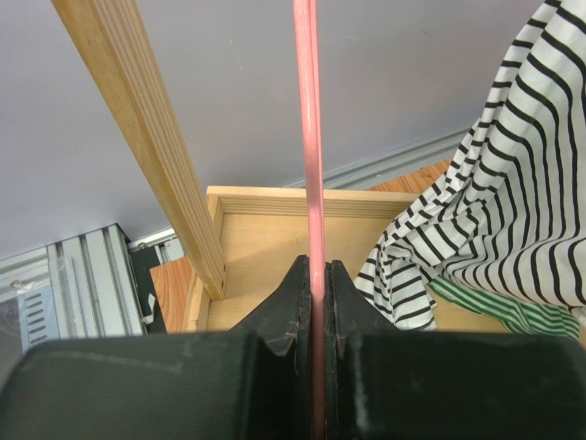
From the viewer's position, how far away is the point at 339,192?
533 millimetres

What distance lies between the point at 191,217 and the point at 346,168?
1.230 feet

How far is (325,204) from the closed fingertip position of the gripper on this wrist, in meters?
0.40

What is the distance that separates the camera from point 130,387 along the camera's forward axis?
3.3 centimetres

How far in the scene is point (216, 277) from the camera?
1.492ft

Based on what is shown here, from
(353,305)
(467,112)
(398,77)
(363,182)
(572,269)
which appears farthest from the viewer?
(467,112)

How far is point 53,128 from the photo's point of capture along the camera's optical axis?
0.41 metres

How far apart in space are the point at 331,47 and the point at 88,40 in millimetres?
325

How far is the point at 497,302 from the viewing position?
47.4cm

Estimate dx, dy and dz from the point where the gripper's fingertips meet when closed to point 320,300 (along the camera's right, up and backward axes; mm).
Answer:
(-4, -4, 51)

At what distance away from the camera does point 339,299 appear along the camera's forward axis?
0.318 ft

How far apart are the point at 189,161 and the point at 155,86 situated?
0.281 feet

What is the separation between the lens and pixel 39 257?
0.54 metres

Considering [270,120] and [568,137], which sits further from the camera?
[270,120]

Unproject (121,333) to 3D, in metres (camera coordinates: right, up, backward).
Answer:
(-0.206, -0.137, -0.490)

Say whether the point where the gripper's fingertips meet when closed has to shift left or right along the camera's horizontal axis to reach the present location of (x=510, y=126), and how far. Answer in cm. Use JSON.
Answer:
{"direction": "right", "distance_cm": 18.0}

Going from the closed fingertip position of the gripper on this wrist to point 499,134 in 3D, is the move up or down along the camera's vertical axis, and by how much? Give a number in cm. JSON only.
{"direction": "up", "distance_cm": 9.3}

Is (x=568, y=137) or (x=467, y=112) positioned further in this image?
(x=467, y=112)

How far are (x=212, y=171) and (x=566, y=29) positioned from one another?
0.42m

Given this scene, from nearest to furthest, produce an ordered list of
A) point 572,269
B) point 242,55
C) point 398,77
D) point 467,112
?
point 572,269 < point 242,55 < point 398,77 < point 467,112

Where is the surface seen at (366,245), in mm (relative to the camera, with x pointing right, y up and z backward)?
(103, -36, -541)

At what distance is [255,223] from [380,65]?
271 millimetres

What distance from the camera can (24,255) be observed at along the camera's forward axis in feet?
1.77

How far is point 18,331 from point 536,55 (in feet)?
2.02

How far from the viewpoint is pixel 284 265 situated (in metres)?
0.53

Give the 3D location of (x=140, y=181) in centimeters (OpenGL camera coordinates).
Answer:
(-19.3, 5.0, -51.7)

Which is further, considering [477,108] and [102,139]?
[477,108]
